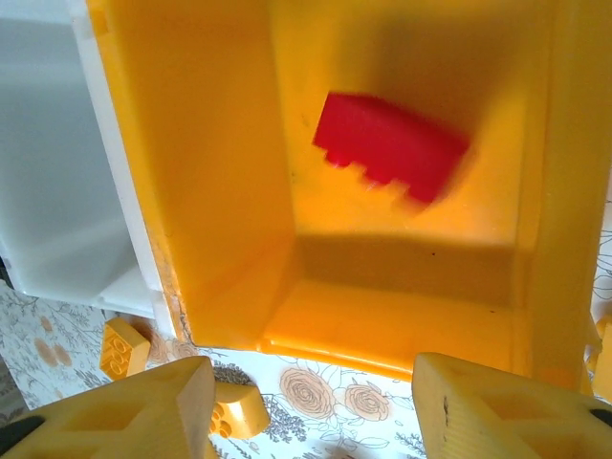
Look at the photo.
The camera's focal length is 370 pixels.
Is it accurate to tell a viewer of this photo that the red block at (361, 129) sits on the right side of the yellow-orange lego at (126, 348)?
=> Yes
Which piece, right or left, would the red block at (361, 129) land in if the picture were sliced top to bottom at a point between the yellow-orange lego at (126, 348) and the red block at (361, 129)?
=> Right
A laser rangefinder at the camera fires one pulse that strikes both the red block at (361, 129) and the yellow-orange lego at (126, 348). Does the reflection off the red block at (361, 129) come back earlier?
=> Yes
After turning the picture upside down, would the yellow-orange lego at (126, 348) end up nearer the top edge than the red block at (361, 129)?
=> Yes
